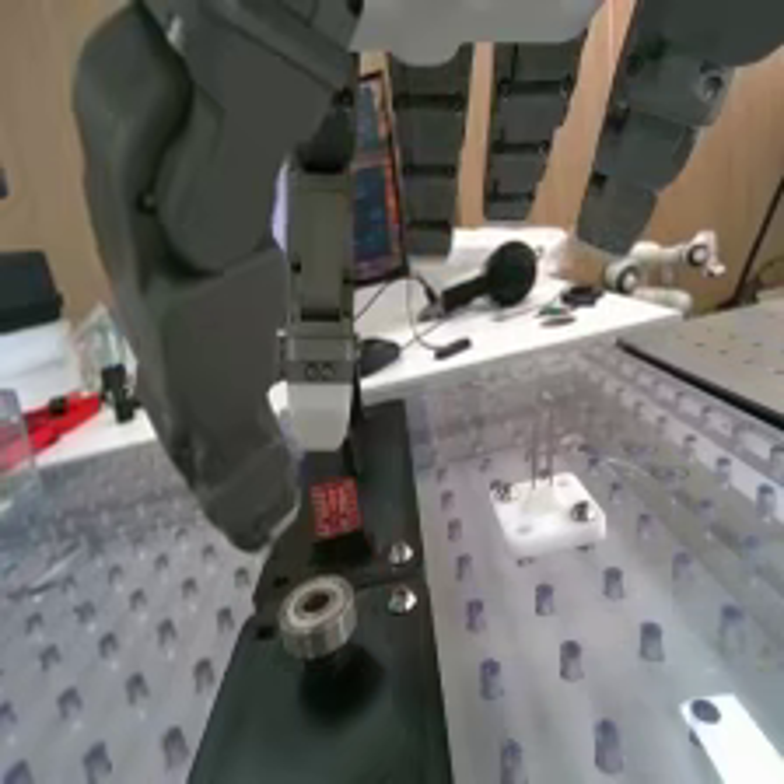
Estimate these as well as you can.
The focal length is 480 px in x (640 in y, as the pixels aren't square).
Quick check: width of the glinting bearing? A rough figure will do.
=> 2 cm
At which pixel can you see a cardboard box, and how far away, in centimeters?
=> I can't spot any cardboard box.
